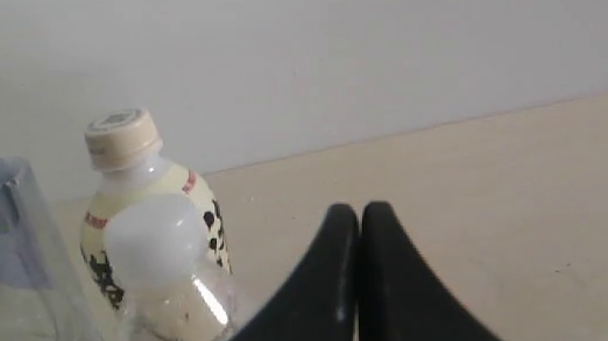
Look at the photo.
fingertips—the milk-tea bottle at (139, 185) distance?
The fingertips are 173 millimeters from the milk-tea bottle at (139, 185).
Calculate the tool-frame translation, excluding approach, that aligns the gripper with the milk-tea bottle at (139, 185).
The in-plane displacement from the gripper axis to the milk-tea bottle at (139, 185) amounts to 99 millimeters to the left and 59 millimeters down.
